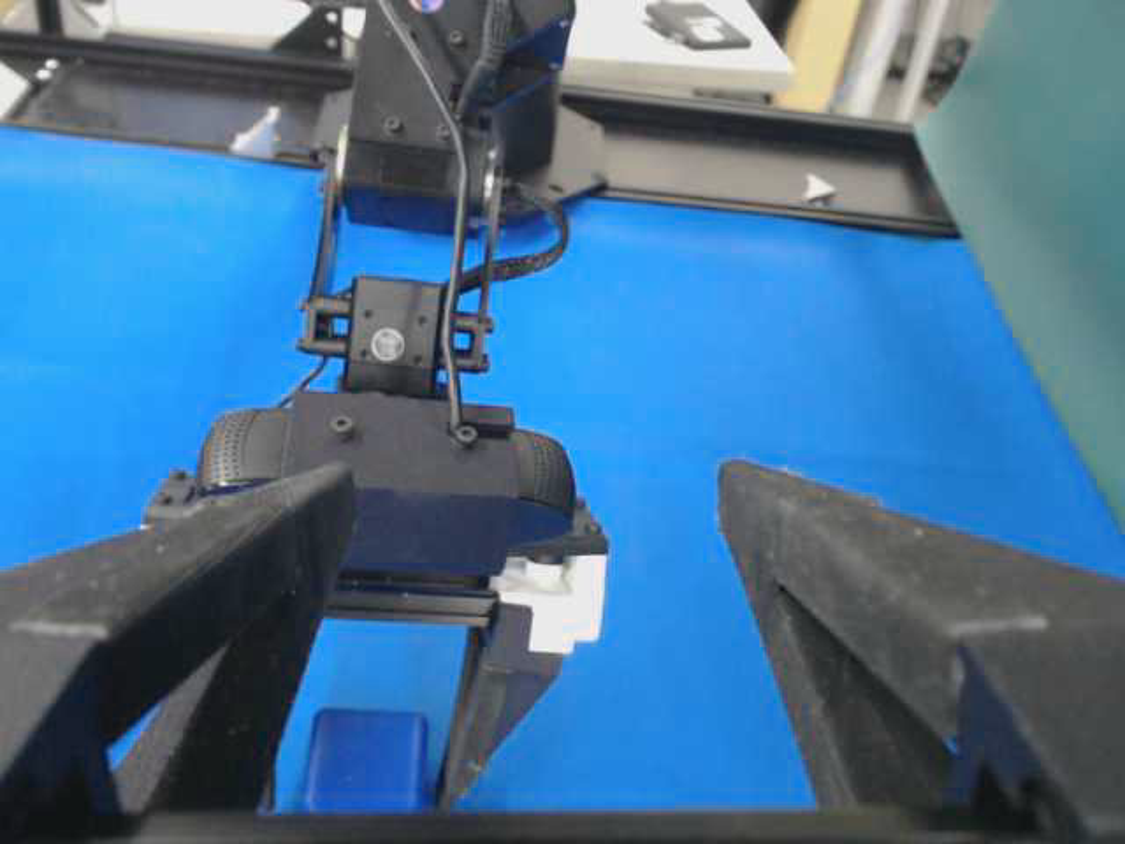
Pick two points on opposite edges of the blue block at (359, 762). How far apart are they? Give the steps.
Actual span ≈ 3.6 cm
Edge pixels: (310, 762), (424, 762)
Span in the image = 424 - 310 = 114 px
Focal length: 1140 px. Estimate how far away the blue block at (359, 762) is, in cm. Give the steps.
Distance = focal length × actual span / span in the image = 1140 × 3.6 / 114 = 36.0 cm
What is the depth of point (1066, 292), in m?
0.671
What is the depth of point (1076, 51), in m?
0.707
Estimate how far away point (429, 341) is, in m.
0.305
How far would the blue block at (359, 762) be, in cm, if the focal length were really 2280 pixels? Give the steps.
Distance = focal length × actual span / span in the image = 2280 × 3.6 / 114 = 72.0 cm
